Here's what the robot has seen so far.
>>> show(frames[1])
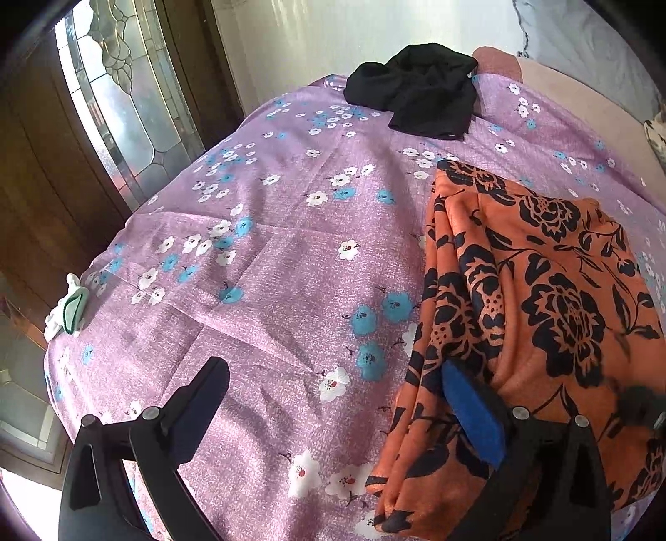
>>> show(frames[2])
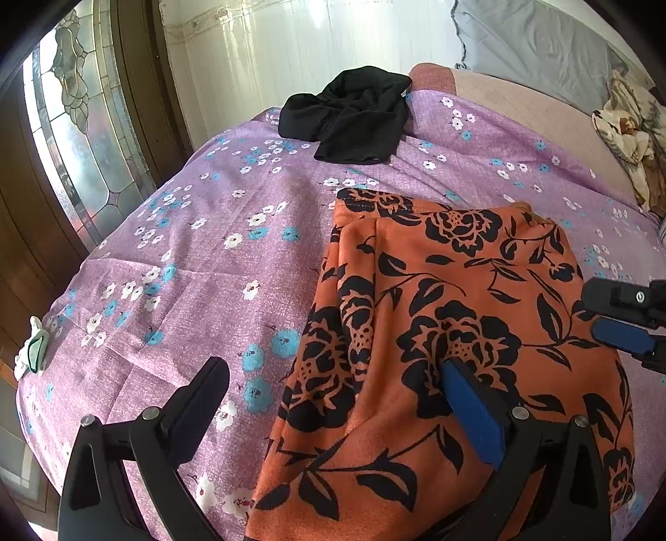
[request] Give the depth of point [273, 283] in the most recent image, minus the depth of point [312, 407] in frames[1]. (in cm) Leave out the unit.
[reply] 6.6
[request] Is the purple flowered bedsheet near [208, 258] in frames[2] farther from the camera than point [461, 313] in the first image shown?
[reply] yep
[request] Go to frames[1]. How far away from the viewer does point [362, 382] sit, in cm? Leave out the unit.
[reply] 13.1
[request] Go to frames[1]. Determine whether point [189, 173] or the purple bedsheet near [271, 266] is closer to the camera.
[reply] purple bedsheet near [271, 266]
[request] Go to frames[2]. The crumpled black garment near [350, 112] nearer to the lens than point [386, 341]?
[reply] nope
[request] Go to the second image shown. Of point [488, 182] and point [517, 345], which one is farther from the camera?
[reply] point [488, 182]
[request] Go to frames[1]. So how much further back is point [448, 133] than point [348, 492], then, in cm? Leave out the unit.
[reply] 21.9
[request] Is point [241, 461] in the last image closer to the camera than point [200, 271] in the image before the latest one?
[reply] yep
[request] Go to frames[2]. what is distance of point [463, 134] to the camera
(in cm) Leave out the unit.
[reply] 40.4
